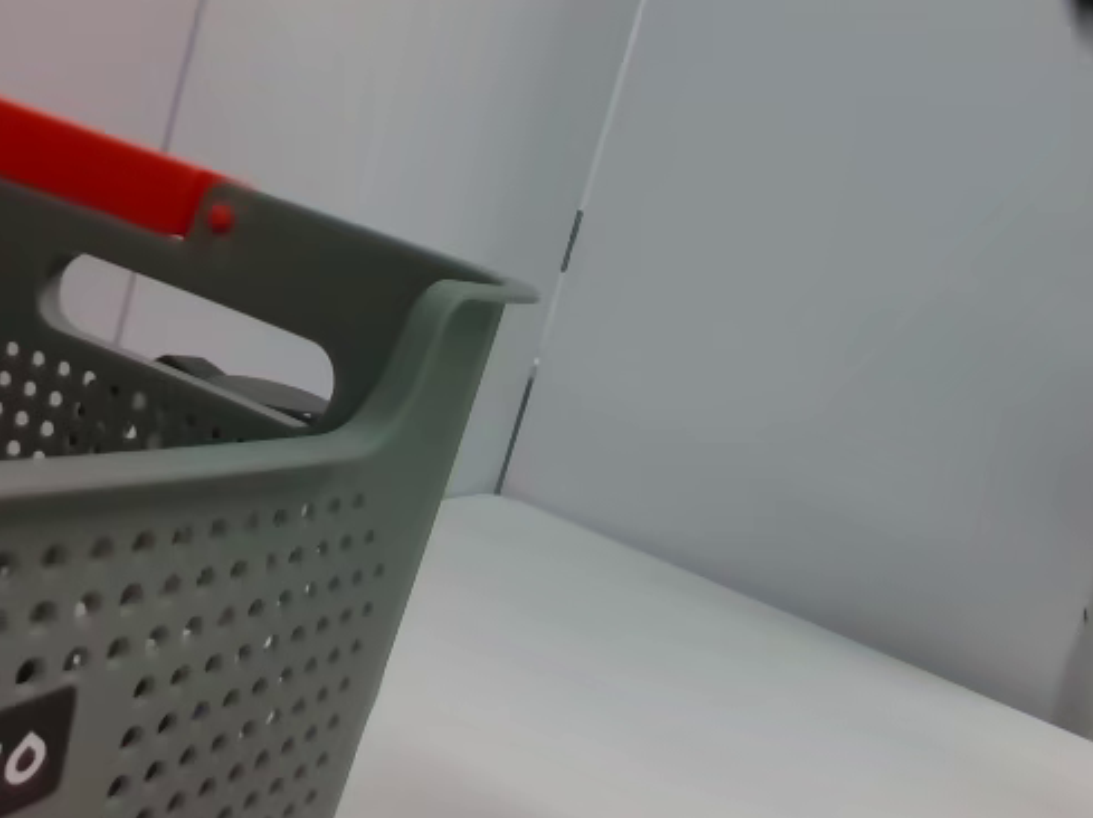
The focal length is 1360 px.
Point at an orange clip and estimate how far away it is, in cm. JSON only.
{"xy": [61, 162], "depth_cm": 43.9}
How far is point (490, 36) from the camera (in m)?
0.77
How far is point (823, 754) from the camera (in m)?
0.66
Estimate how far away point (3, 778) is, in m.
0.23
